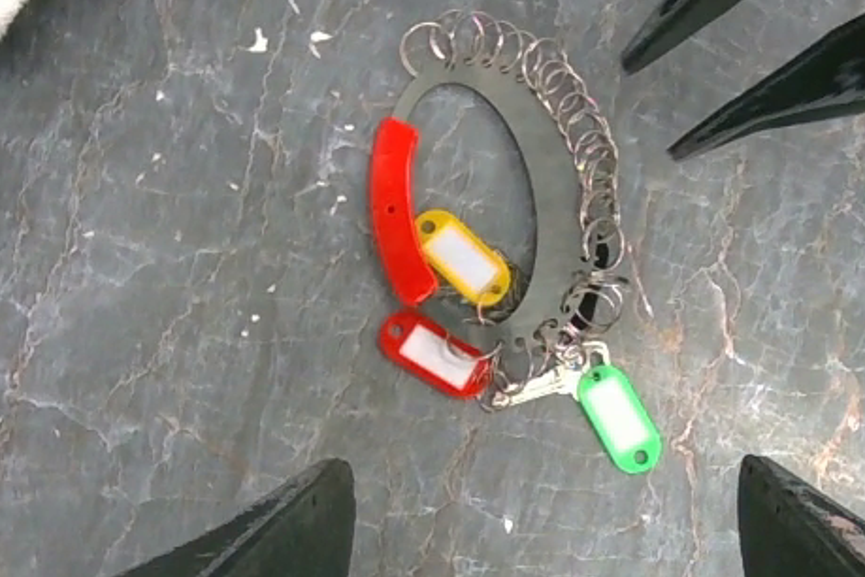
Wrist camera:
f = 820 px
### Which way, left or right in the camera view, would the green tag near (607, 396) need to slide to close the horizontal gap with the yellow-tagged key near (464, 261)?
Left

### If this photo were mirrored top-to-bottom, would the yellow-tagged key near (464, 261) appear on the left or right of the green tag near (607, 396)?
Left

### Moving your eyes upward from the bottom of the picture, which do you hit first: the yellow-tagged key near (464, 261) or the green tag near (607, 396)?
The green tag

